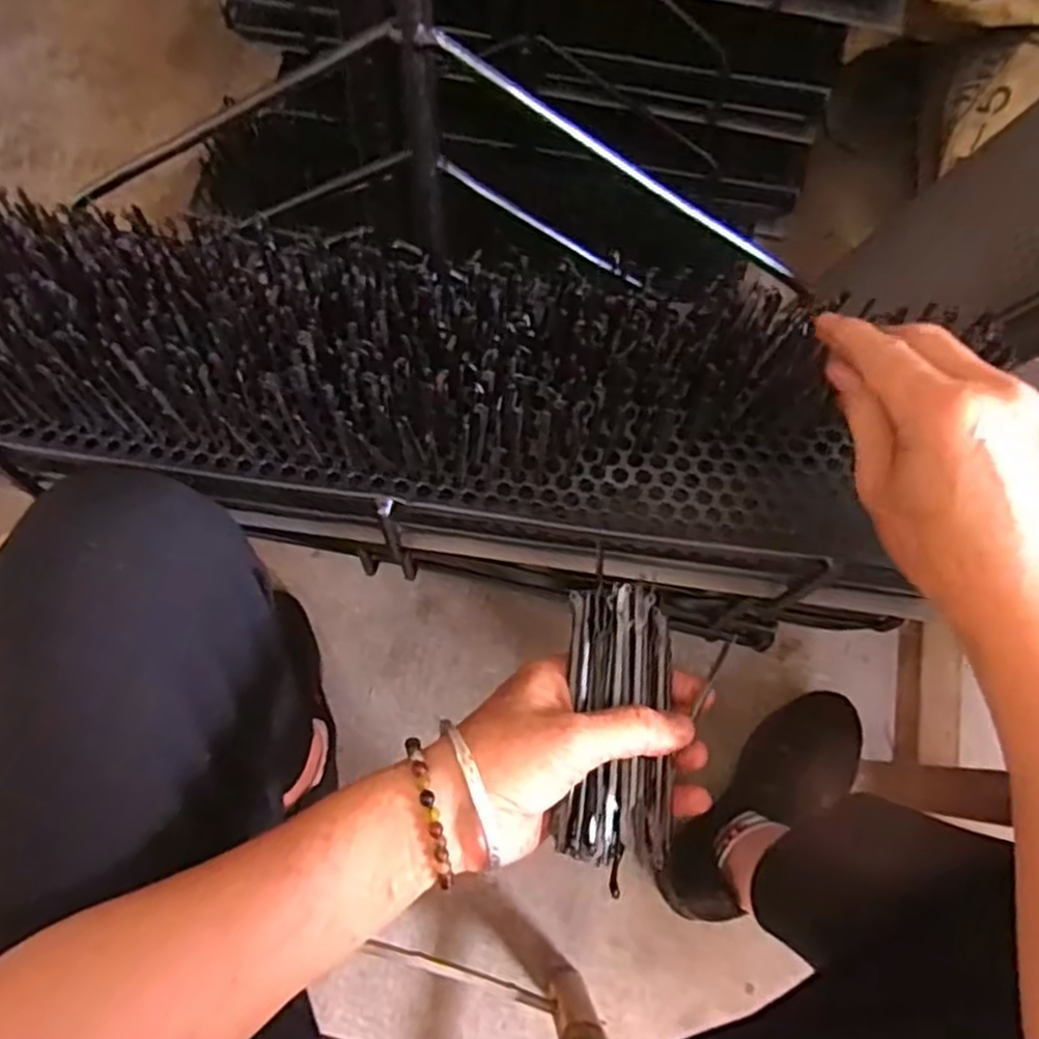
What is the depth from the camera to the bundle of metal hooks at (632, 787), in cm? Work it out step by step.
Edges: (612, 583), (612, 897)
Actual span across the line of sight: about 13.9 cm
Apparent span = 897 - 583 = 314 px
Focal length: about 750 px
Depth = focal length * actual span / apparent span = 750 * 13.9 / 314 = 33.2 cm
